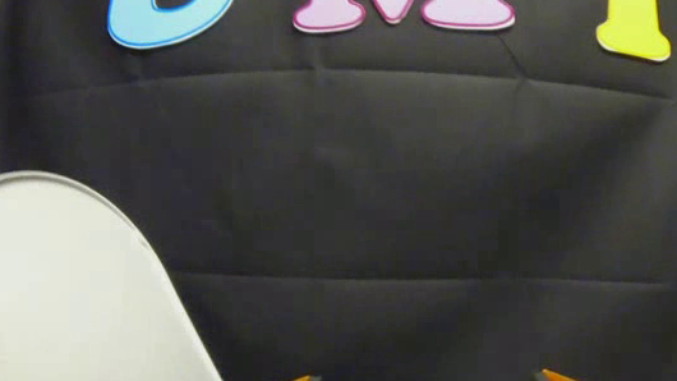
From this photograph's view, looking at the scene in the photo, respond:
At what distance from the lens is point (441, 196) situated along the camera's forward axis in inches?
25.84

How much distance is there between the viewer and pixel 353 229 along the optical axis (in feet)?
2.243

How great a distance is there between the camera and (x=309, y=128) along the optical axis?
0.675 m

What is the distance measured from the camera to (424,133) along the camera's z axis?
0.648m

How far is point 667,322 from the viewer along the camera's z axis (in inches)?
24.42

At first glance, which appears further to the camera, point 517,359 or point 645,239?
point 517,359

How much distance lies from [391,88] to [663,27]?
0.535 metres

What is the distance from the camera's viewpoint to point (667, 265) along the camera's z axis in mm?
604

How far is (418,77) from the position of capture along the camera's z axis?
63.8 centimetres

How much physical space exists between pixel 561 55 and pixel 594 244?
384mm

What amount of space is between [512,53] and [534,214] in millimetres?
312

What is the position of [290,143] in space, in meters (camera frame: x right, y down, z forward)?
(-0.080, -0.087, 0.682)

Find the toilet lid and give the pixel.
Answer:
[60,315]

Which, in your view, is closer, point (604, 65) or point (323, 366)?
point (604, 65)

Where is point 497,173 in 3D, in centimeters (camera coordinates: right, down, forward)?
(25.3, -3.4, 63.8)

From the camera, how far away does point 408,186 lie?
66.3 centimetres

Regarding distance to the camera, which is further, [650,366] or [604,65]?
[650,366]

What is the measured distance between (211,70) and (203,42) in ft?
0.213
